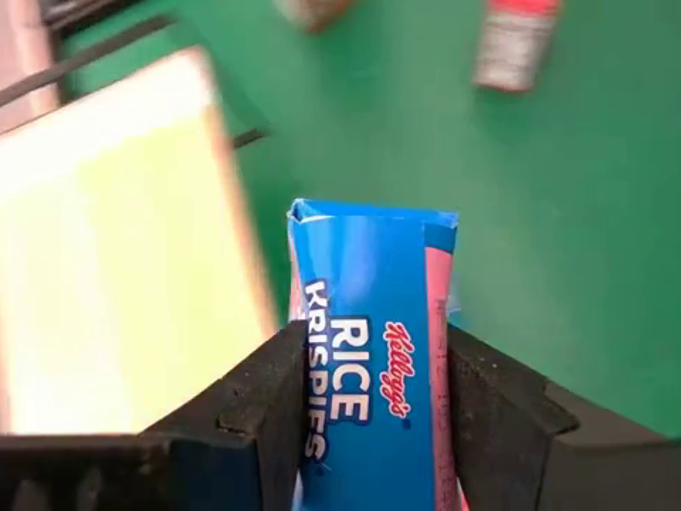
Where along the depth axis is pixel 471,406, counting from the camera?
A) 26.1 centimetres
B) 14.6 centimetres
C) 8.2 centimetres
C)

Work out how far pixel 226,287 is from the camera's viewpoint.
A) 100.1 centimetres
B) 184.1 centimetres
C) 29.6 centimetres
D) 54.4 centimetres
C)

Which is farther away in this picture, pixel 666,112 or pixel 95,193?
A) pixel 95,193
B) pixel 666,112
B)

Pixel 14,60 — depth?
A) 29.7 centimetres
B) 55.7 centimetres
B)

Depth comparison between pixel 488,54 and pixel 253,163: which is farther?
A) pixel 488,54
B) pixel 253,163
B)

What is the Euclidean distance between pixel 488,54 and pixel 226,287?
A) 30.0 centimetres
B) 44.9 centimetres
A)

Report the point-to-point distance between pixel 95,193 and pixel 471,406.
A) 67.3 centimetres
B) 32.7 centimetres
B)

